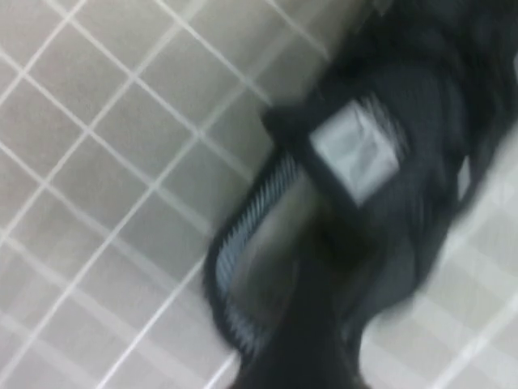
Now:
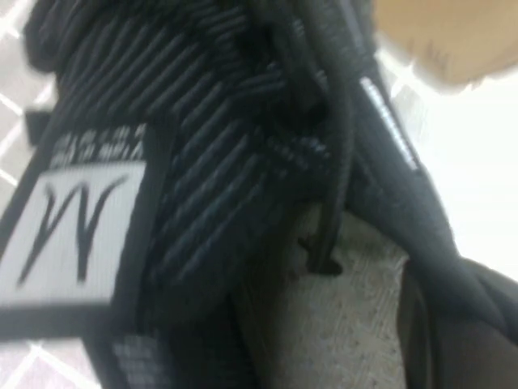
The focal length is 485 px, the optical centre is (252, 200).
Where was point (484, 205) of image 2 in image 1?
out of view
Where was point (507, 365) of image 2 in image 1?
on the gripper
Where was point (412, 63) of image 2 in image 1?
out of view
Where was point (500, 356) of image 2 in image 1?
on the gripper
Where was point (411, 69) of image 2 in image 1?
out of view
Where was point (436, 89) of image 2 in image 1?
out of view
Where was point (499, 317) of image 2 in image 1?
on the gripper
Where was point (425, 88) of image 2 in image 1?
out of view
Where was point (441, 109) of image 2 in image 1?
out of view
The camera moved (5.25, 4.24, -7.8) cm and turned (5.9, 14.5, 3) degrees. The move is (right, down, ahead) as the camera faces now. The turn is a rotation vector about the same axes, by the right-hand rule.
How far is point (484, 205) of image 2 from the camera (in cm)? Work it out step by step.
Same point in image 1: out of view, so can't triangulate
Estimated depth ~ 38.9 cm
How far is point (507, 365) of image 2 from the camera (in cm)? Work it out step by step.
Same point in image 1: it moves with the camera, so can't triangulate
Estimated depth ~ 7.0 cm
